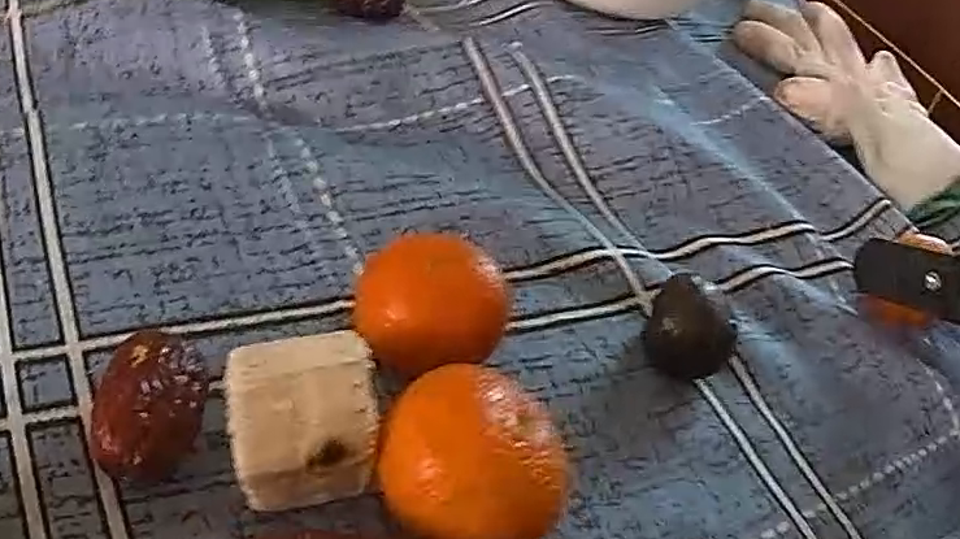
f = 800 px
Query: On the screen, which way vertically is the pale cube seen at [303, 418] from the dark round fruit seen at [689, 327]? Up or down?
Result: down
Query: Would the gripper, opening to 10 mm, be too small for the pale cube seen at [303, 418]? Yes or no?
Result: yes
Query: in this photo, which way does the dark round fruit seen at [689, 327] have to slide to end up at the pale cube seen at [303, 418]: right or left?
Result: left
